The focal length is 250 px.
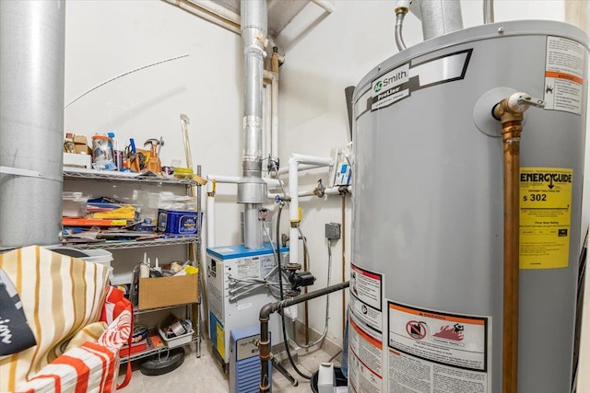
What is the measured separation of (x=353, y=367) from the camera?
2.15ft

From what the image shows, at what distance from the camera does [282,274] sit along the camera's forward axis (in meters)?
1.74

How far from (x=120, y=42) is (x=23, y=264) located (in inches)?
79.3

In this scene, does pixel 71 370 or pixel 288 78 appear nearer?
pixel 71 370

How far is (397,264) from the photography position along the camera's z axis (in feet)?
1.76

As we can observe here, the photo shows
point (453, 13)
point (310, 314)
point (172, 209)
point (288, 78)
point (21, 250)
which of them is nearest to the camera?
point (21, 250)

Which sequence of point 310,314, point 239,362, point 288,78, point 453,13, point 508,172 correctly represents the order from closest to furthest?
point 508,172
point 453,13
point 239,362
point 310,314
point 288,78

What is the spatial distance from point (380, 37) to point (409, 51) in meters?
1.32

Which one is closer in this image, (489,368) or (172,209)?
(489,368)

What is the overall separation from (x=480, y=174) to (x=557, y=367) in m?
0.39

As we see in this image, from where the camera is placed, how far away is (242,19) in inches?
73.7

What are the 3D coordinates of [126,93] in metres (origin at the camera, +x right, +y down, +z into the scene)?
(-1.27, -0.78, 1.89)

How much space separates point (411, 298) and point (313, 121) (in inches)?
71.3

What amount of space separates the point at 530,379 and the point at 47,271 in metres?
0.98

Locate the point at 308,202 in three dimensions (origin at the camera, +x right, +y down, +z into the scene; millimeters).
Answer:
(114, 55, 2133)

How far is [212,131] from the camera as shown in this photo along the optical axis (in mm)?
2252

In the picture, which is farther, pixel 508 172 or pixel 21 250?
pixel 21 250

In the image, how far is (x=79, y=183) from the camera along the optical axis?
1.70 meters

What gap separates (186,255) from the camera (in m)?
2.08

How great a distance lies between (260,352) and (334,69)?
196 cm

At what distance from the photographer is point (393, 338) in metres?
0.53

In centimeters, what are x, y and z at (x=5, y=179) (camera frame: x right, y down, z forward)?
(-83, -5, 72)

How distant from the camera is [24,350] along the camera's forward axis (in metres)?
0.46
